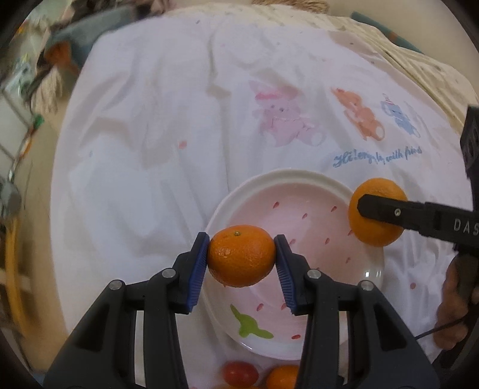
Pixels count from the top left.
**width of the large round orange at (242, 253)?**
About 38 millimetres.

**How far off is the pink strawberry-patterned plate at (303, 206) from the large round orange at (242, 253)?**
About 129 millimetres.

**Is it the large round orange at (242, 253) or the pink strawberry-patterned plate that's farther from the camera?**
The pink strawberry-patterned plate.

